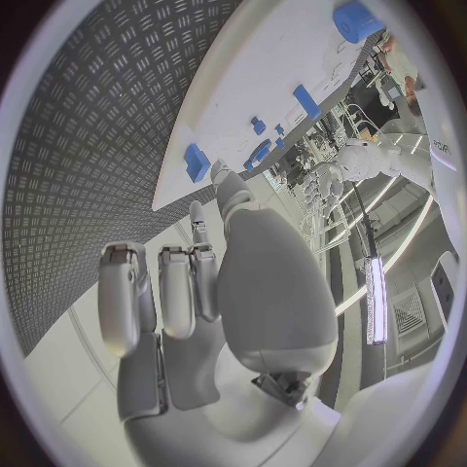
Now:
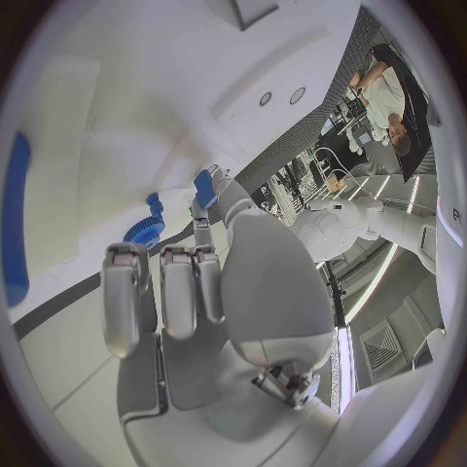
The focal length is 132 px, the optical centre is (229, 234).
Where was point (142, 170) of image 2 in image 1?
[286, 111]
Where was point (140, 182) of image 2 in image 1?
[282, 116]
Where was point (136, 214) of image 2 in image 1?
[268, 134]
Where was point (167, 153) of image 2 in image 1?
[294, 106]
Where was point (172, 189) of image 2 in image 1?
[283, 124]
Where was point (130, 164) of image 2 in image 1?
[287, 107]
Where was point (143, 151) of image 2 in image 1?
[292, 103]
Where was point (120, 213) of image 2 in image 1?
[267, 129]
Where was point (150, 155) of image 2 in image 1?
[291, 105]
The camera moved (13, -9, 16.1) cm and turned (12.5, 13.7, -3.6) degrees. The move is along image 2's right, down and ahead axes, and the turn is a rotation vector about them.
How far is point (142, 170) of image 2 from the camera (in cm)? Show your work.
In image 1: (286, 111)
Lens distortion: too large to triangulate
Depth ≈ 8.4 cm
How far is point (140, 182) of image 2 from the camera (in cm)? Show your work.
In image 1: (282, 116)
Lens distortion: too large to triangulate
Depth ≈ 9.2 cm
